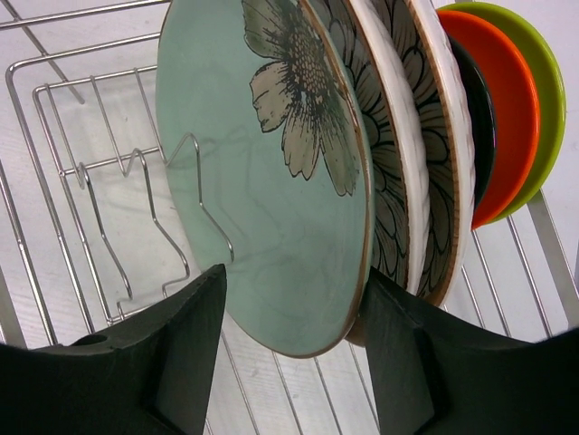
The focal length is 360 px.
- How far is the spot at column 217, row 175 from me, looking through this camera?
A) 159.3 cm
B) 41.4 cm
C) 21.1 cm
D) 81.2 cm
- C
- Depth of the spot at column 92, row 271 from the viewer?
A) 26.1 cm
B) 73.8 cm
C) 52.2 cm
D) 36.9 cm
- A
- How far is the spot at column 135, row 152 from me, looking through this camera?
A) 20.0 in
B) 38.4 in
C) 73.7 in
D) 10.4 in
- D
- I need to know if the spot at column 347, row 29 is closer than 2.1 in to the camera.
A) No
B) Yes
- A
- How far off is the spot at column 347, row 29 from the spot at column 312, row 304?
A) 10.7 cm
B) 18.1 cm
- A
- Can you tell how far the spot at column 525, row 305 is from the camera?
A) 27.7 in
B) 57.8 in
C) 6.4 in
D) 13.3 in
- D
